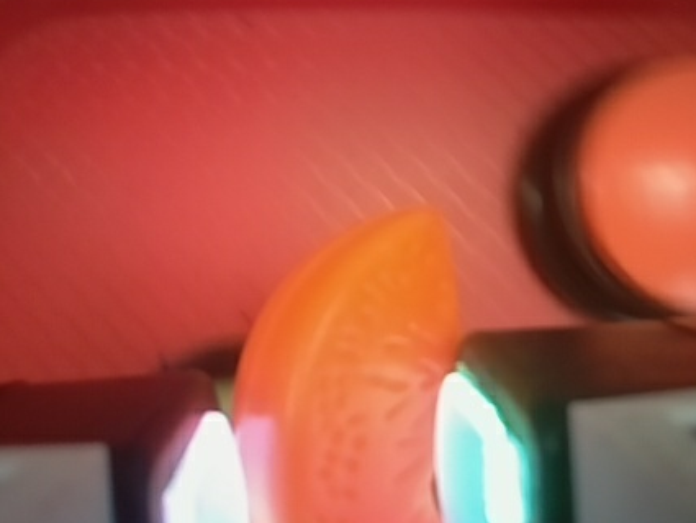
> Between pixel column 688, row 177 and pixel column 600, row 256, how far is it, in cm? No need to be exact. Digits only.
3
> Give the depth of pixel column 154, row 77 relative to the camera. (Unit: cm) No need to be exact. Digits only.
17
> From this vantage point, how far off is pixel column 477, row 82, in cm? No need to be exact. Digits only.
17
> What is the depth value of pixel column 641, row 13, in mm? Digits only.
174
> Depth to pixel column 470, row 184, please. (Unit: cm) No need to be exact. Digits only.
17
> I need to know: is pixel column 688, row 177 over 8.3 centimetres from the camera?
yes
